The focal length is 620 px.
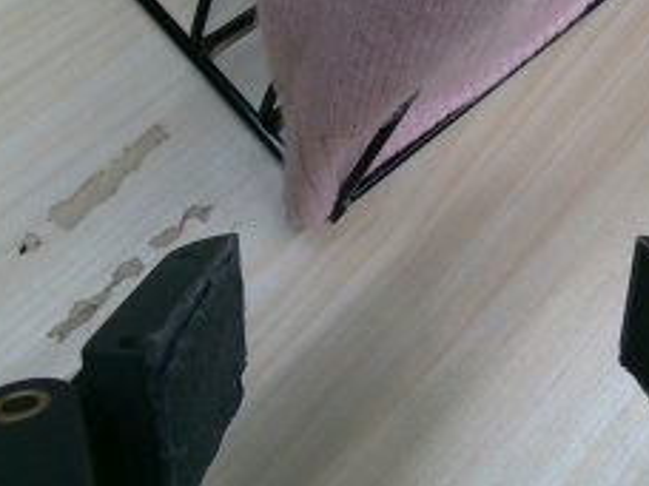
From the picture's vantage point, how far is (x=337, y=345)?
0.541 ft

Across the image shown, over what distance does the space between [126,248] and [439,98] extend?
0.320 ft

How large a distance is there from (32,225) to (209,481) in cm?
8.2

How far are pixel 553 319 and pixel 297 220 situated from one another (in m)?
0.076

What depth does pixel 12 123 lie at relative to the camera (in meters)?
0.181

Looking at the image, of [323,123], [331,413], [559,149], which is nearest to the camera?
[323,123]

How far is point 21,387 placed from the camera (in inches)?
2.84

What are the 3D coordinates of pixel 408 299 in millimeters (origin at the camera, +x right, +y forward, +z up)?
(23, 168, -16)

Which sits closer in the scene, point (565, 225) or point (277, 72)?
point (277, 72)

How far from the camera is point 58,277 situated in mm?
169

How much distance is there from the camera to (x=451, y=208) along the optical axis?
0.575ft

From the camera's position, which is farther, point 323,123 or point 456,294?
point 456,294

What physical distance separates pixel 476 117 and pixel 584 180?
0.123ft

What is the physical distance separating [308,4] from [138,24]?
0.339ft

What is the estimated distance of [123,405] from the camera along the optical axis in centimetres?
7.1

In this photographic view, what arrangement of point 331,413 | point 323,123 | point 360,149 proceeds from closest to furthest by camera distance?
point 323,123 < point 360,149 < point 331,413

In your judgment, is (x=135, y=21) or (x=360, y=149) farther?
(x=135, y=21)

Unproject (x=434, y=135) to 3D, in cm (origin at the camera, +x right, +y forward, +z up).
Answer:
(3.3, 18.0, 3.2)

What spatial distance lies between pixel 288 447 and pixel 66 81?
12.1 cm

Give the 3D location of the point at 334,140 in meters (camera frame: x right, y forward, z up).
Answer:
(0.002, 0.124, 0.021)

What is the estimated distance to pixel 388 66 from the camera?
10.2cm

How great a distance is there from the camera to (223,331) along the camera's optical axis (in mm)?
92

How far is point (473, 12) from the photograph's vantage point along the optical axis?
91mm
